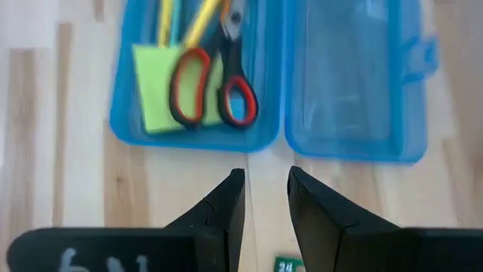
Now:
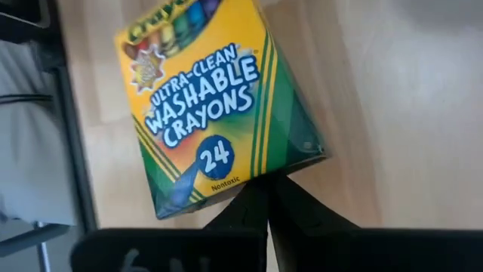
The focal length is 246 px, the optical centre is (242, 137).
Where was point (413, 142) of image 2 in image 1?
[176, 202]
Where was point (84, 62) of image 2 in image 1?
out of view
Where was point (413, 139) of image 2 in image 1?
[176, 201]
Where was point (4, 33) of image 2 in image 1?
out of view
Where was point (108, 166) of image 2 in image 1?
out of view
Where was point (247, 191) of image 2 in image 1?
on the gripper
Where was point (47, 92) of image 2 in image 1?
out of view
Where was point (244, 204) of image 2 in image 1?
on the gripper
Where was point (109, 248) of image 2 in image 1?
on the gripper
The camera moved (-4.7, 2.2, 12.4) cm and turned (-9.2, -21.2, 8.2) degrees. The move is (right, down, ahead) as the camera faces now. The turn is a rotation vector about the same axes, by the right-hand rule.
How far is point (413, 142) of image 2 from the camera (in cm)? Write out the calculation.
In image 1: (176, 202)
Lens distortion: small
With the camera's turn undone = (176, 202) rotated by (9.2, 21.2, -8.2) degrees = (276, 162)
Shift in x = 276 − 413 = -137 px
Pixels from centre = 276 − 242 = 34 px
Depth = (focal length × move right − pixels from centre × move ahead) ÷ shift = (246 × (-4.7) − 34 × 12.4) ÷ (-137) = (-1156.2 − 421.6) ÷ (-137) = -1577.8 ÷ (-137) = 11.5 cm
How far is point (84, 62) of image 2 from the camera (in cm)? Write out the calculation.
In image 1: out of view, so can't triangulate
Depth by eye ≈ 17.3 cm
